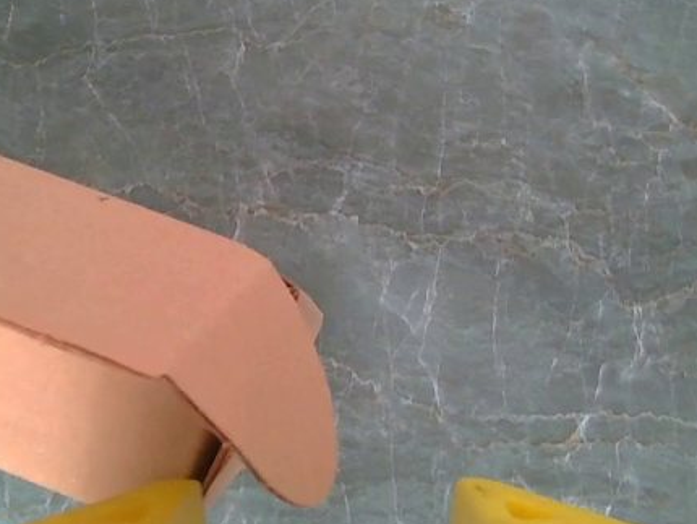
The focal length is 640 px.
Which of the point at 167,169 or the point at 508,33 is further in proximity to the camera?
the point at 508,33

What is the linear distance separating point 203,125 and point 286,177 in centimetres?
3.4

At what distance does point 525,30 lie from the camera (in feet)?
0.779

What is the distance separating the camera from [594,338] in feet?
0.752

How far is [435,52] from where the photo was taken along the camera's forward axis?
232mm

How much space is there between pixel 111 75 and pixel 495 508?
195 millimetres

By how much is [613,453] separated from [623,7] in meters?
0.165

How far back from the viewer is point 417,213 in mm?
225

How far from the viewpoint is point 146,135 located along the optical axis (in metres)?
0.216

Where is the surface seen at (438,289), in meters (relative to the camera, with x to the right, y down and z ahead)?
(0.031, 0.010, 0.223)

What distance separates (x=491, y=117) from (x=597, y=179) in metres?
0.045

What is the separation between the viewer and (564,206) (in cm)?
23.2

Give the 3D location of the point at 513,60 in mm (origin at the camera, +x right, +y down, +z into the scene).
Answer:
(60, -74, 236)

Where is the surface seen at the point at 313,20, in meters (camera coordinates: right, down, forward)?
(-0.013, -0.086, 0.227)

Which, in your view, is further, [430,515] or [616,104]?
[616,104]

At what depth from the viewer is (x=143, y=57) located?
218mm

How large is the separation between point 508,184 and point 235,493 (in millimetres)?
143

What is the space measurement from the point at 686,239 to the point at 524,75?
0.279 feet

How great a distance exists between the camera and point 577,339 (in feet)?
0.749

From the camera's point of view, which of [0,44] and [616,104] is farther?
[616,104]

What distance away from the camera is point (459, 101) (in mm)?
231
